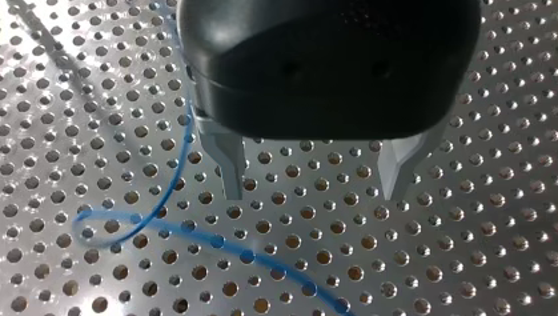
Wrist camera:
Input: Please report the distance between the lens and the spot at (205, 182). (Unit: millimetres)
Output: The depth is 253 mm.
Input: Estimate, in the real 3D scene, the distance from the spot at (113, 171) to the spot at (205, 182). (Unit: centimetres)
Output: About 5.8 cm.
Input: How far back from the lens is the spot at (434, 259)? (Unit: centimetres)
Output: About 23.4 cm from the camera.
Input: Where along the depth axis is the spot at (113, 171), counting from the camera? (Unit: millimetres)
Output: Looks like 255 mm.
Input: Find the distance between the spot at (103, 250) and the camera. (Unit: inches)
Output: About 9.3 in.
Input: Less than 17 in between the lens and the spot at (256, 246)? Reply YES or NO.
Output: YES
